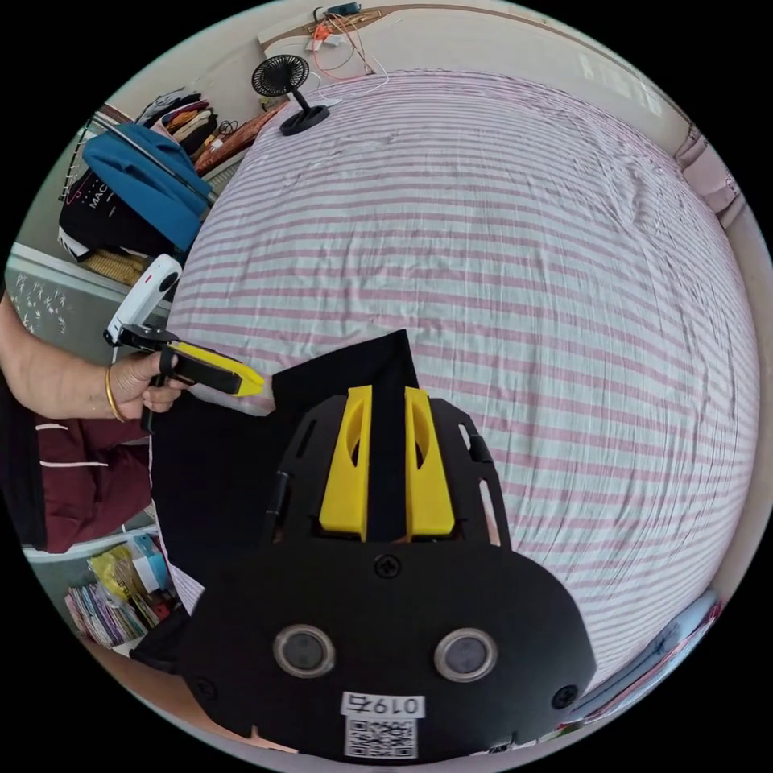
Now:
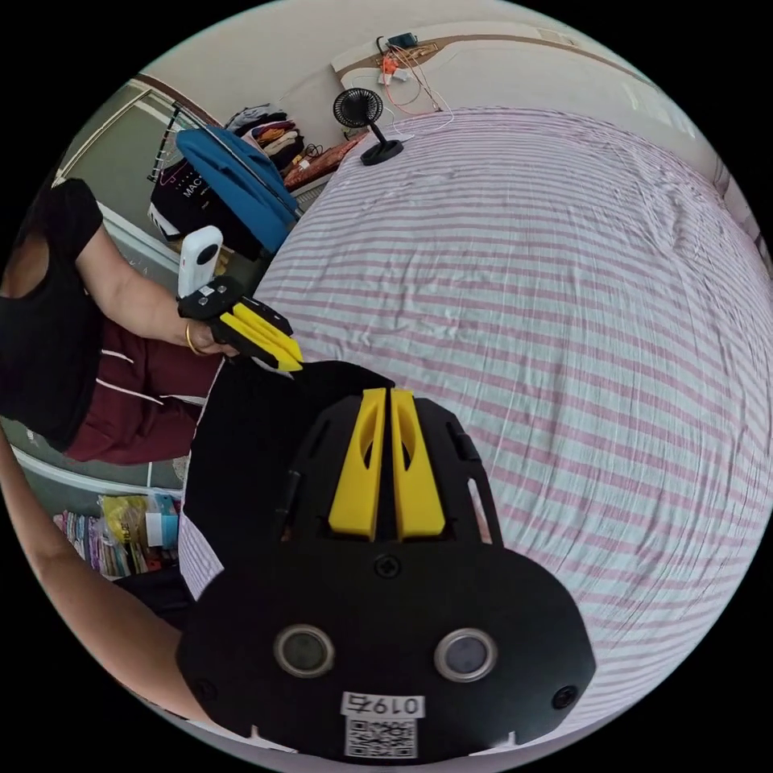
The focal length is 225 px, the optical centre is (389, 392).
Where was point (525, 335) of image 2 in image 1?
[494, 332]
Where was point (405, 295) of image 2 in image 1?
[349, 292]
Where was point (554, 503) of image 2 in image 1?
[538, 501]
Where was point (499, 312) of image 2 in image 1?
[463, 306]
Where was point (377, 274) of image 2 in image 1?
[310, 267]
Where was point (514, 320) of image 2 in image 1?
[480, 315]
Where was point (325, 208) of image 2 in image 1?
[241, 190]
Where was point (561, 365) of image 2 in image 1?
[535, 363]
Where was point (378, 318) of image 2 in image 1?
[320, 323]
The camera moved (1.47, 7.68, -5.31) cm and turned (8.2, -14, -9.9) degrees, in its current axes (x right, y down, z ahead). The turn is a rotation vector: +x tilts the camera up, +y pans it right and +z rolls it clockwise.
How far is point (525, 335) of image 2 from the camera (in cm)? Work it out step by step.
Match in image 1: (494, 332)
Lens distortion: too large to triangulate
Depth ≈ 31.2 cm
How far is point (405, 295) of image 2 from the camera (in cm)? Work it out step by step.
Match in image 1: (349, 292)
Lens distortion: small
With the camera's turn undone = (349, 292) rotated by (-8.2, 14, 9.9) degrees = (419, 328)
Parallax in y = 328 - 295 = 33 px
Pixels from centre = 328 - 392 = -64 px
Depth = (focal length * move down - pixels from centre * move ahead) / parallax = (225 * 7.68 - (-64) * (-5.31)) / 33 = (1728 - 339.84) / 33 = 1388.16 / 33 = 42.1 cm
